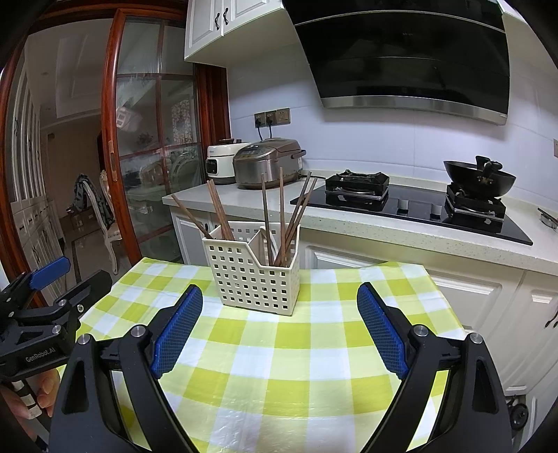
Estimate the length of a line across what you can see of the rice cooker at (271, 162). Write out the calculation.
Real span: about 32.8 cm
Endpoints: (233, 168), (302, 158)
Apparent span = sqrt((302 - 233)^2 + (168 - 158)^2) = 70 px
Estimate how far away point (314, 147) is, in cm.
110.5
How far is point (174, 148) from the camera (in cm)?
119.9
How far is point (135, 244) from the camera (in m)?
1.045
